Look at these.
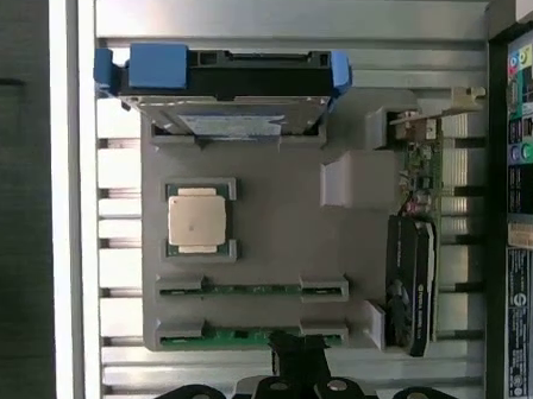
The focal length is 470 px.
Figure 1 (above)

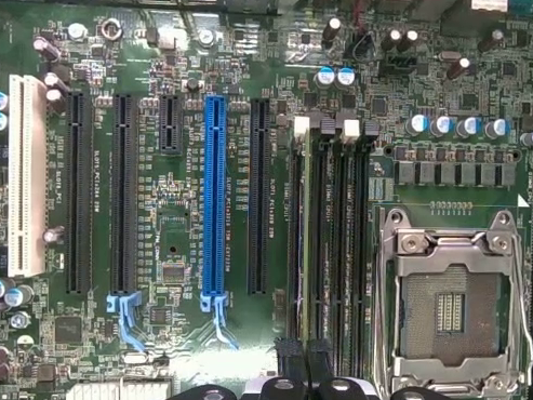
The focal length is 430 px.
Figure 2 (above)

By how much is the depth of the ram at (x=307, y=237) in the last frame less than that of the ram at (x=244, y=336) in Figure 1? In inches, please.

6.3in

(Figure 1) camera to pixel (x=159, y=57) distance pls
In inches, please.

8.5in

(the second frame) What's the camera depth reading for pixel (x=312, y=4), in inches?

8.1in

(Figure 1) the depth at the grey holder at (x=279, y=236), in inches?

14.6in

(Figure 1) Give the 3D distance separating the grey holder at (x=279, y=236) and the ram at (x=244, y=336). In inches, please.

3.2in

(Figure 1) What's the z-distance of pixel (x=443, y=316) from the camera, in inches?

15.0in

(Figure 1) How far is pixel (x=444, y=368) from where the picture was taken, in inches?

15.0in

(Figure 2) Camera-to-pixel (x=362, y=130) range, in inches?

7.5in

